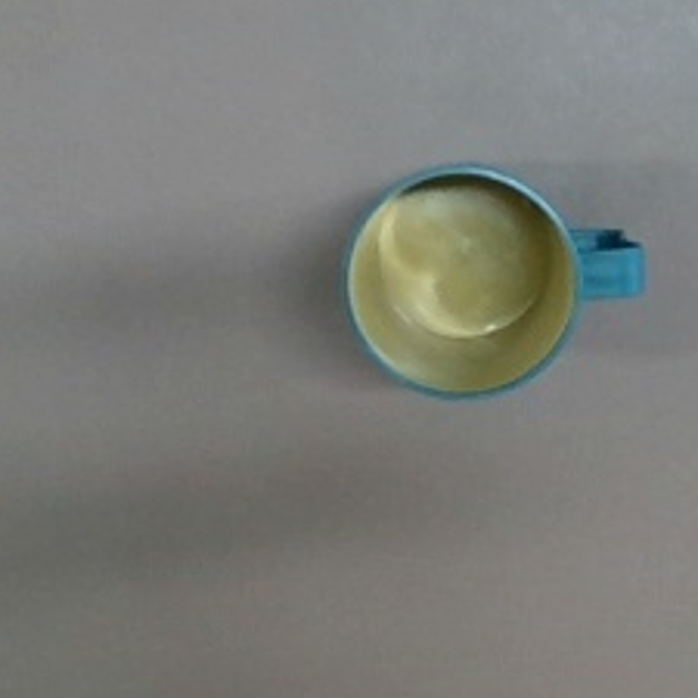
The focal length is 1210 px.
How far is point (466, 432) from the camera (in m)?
0.52
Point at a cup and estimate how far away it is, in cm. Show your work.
Location: (473, 274)
Endpoints: (358, 230), (569, 336)
Apparent size = √((569 - 358)² + (336 - 230)²) = 236 px
Physical size ≈ 9.9 cm
Depth = focal length × physical size / apparent size = 1210 × 9.9 / 236 = 50.8 cm
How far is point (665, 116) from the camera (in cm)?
50.3
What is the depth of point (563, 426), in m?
0.53
